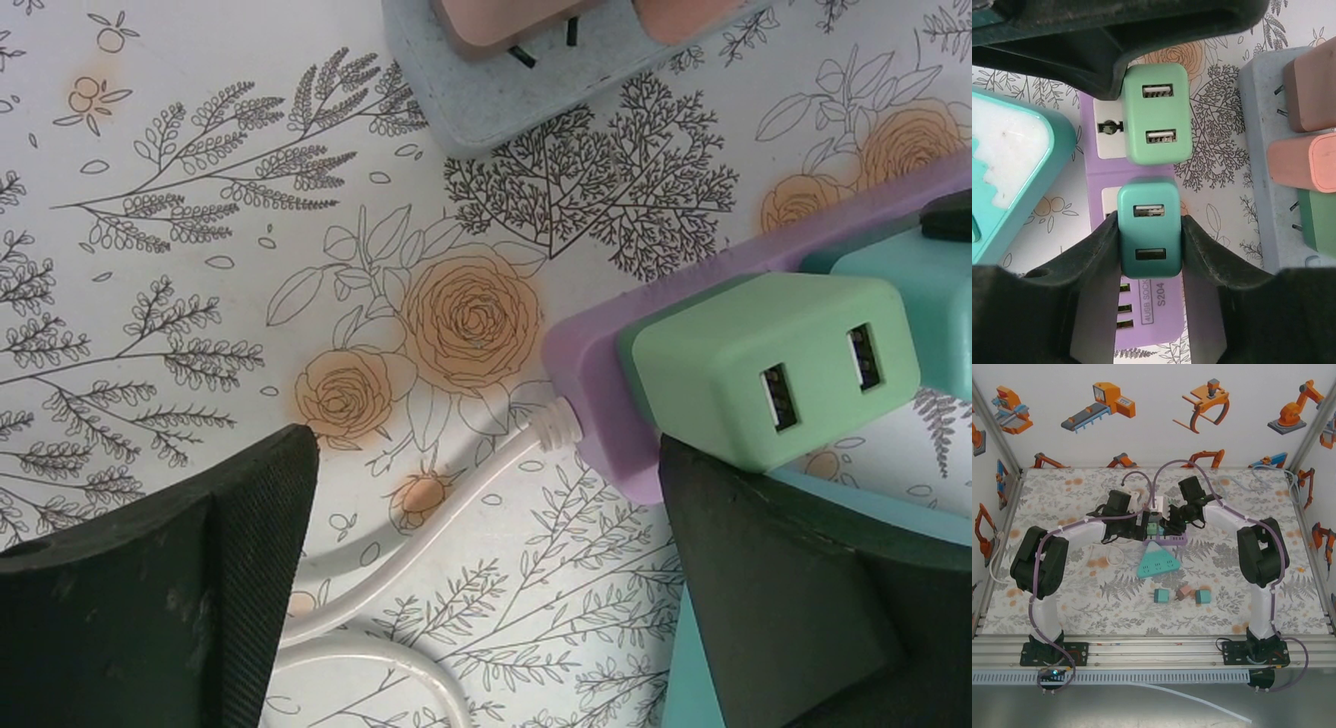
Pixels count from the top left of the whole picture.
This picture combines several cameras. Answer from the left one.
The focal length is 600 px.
To grasp the light green plug at (777, 364), what opening width is needed? Roughly is fine.
5 cm.

what depth is the grey strip at (500, 78) at
Roughly is fine.
14 cm.

What's the depth of the light green plug at (777, 364) in this frame? Roughly is fine.
10 cm.

